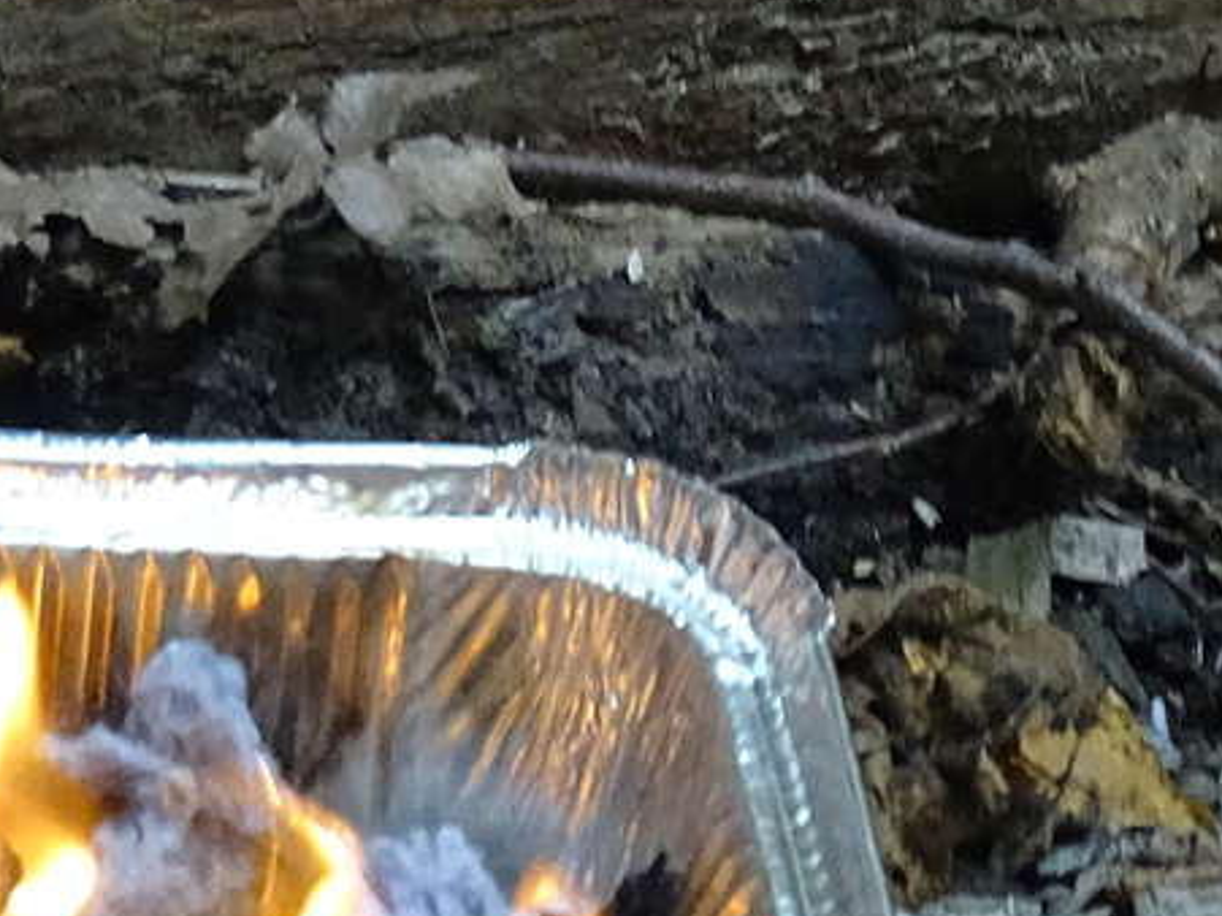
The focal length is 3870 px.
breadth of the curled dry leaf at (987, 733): 4.4 cm
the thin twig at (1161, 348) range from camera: 57.5 cm
